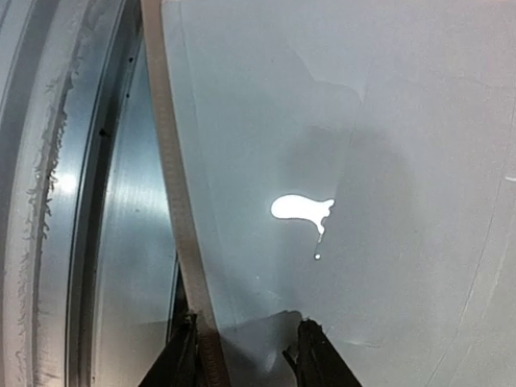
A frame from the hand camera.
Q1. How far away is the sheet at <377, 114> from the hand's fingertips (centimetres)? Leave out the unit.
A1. 7.7

